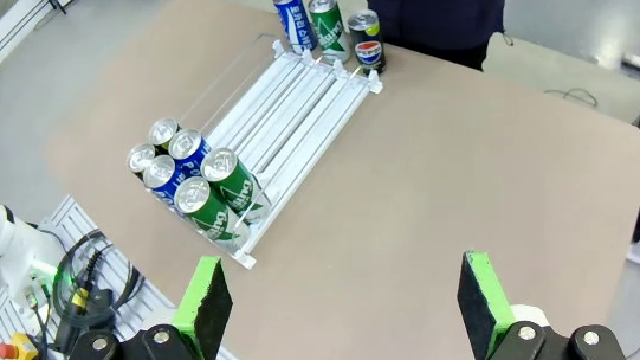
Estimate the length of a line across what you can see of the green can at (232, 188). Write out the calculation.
Physical size: about 5.2 cm
Opposite edges: (222, 198), (250, 172)
Apparent size = sqrt((250 - 222)^2 + (198 - 172)^2) = 38 px
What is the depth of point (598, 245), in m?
0.51
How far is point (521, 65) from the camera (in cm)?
186.2
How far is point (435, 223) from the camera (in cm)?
58.4
